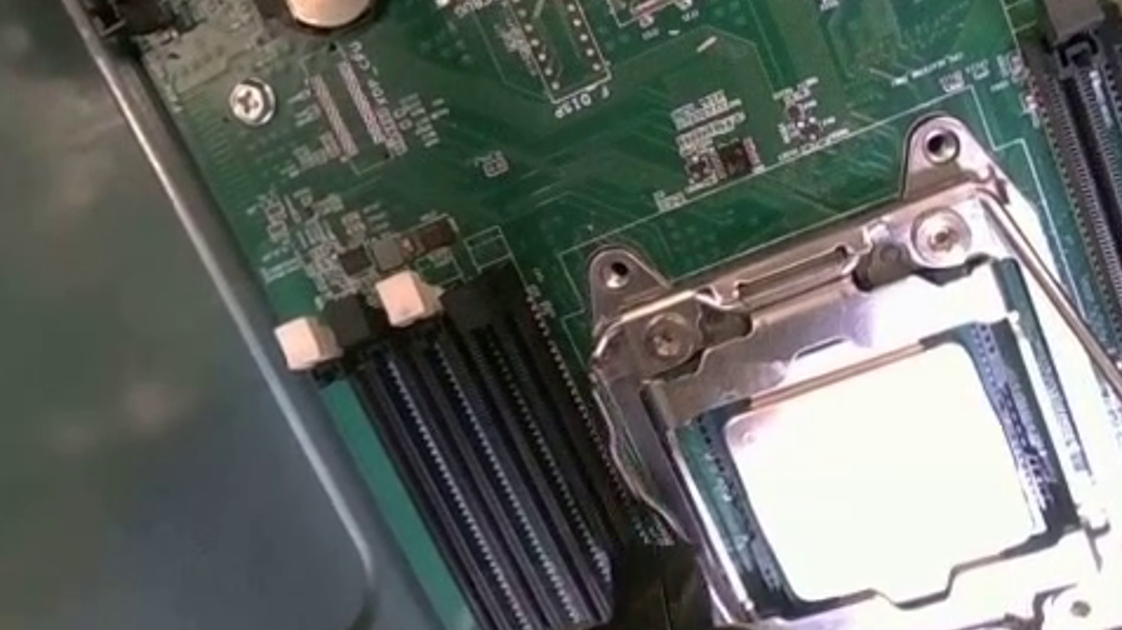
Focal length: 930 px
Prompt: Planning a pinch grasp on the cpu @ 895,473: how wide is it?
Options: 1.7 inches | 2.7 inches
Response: 1.7 inches

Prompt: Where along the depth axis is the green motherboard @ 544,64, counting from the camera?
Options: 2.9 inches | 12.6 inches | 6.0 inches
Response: 6.0 inches

